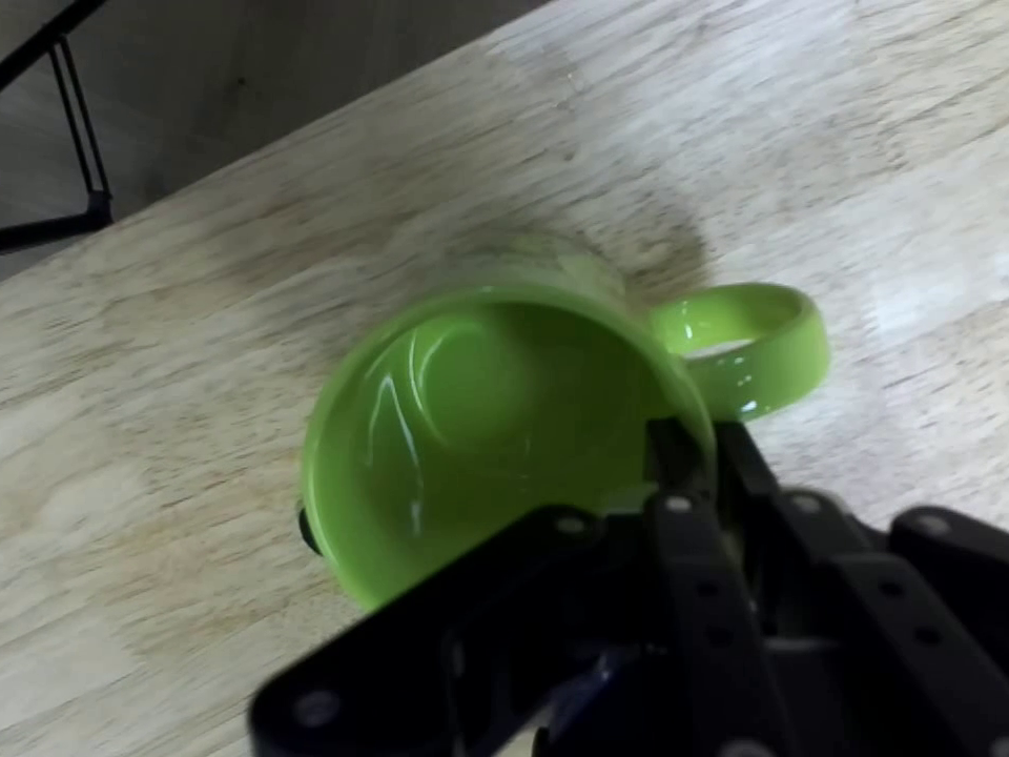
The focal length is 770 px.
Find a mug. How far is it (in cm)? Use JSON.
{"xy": [485, 409], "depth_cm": 24.4}
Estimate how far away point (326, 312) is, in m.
0.245
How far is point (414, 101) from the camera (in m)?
0.226
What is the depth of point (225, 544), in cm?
26.9
